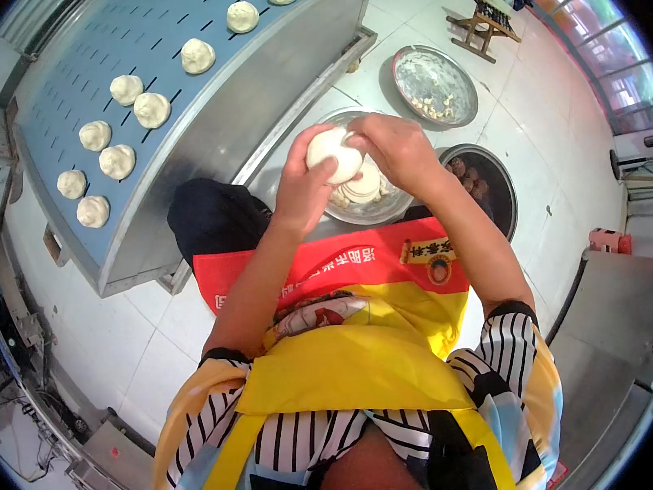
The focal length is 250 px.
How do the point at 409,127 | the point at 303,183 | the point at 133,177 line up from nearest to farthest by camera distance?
the point at 409,127 → the point at 303,183 → the point at 133,177

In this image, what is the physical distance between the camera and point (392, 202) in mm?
826

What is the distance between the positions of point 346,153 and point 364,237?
287mm

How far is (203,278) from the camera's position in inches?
15.70

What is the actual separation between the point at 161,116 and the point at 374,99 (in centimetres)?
76.4

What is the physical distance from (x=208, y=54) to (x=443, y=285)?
2.046 ft

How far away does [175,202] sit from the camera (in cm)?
38.6

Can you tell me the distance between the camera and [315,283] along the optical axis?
477 millimetres

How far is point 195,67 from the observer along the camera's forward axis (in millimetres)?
320

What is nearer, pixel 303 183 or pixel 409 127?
pixel 409 127

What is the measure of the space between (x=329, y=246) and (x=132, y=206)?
15.98 inches

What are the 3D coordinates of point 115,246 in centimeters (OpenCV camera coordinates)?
(-37.3, 0.5, 32.5)

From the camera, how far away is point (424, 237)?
0.508 meters

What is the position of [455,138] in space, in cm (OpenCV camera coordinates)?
(54.3, -43.9, 87.1)

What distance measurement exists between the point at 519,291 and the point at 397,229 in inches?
11.65

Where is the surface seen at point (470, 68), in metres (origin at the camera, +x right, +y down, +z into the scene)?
(0.762, -0.901, 0.882)

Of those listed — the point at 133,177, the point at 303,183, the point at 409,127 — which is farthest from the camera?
the point at 133,177

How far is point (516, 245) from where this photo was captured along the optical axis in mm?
971

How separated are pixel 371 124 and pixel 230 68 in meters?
0.287

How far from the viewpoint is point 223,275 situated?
38.0 cm

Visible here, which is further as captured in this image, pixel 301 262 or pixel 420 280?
pixel 301 262

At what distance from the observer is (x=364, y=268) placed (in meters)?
0.515

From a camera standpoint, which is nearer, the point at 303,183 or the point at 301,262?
the point at 303,183
